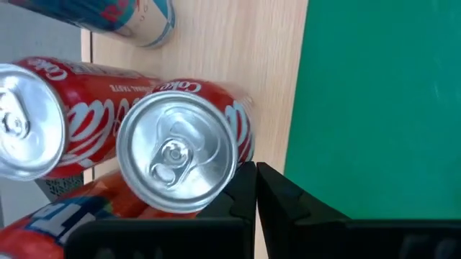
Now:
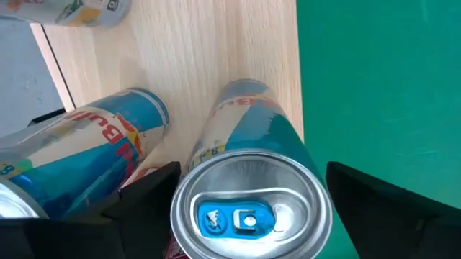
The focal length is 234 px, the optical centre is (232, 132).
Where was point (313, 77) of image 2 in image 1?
[320, 38]
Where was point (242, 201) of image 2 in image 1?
moved
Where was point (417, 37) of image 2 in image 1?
[424, 21]
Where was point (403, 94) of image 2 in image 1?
[402, 76]
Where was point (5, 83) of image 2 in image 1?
[36, 46]
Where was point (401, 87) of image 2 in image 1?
[402, 68]
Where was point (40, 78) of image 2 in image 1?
[69, 50]
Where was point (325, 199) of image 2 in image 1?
moved
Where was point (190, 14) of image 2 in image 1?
out of view
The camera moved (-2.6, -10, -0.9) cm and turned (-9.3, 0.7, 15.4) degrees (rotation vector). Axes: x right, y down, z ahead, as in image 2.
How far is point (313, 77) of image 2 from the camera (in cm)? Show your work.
Same point in image 1: (320, 38)
Lens distortion: small
Without the rotation = (320, 38) rotated by (9.3, -0.7, -15.4) degrees = (289, -31)
Disparity in y = -31 - 77 = -108 px
Pixels from centre = -31 - 132 = -163 px
Depth = (focal length · move down - pixels from centre · move ahead) / disparity = (234 · (-10) - (-163) · (-0.9)) / (-108) = (-2340 - 146.7) / (-108) = -2486.7 / (-108) = 23.0 cm
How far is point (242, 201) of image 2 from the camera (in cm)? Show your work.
Same point in image 1: it moved, so can't triangulate
Depth by eye ≈ 6.9 cm
